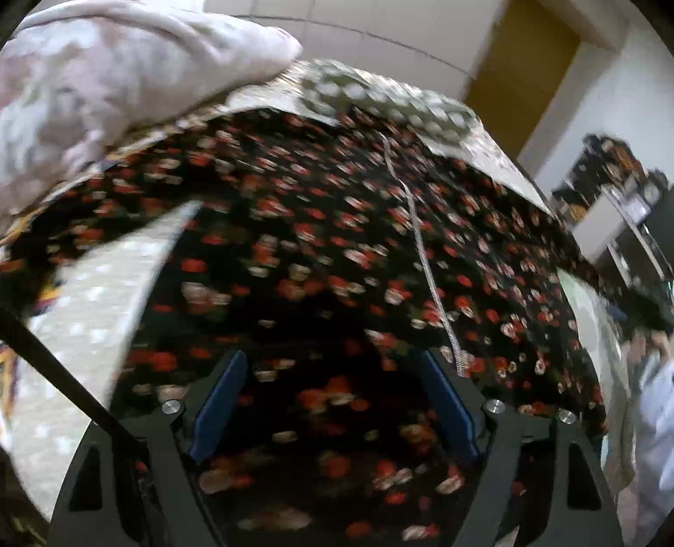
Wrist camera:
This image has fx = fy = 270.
(1) What's the spatial distance between the spotted pillow at [379, 98] and the pale drawstring at [422, 256] (mm)? Number only.
Solution: 391
(2) Which is the far one, the spotted pillow at [379, 98] or the pale drawstring at [422, 256]?
Solution: spotted pillow
(3) What's the spatial distance between the spot at pixel [240, 58] and the spot at pixel [535, 135] (mm)? Number only.
Solution: 3242
(4) What distance separates the spot at pixel [240, 58] from the camera (mm)? Number only.
Solution: 405
(5) How far away does the spot at pixel [177, 79] sit from the point where this was shot (mm)? Number only.
Solution: 296
(6) Along the viewing direction, how far away is the spot at pixel [535, 135] (mm)? Number only.
Solution: 2166
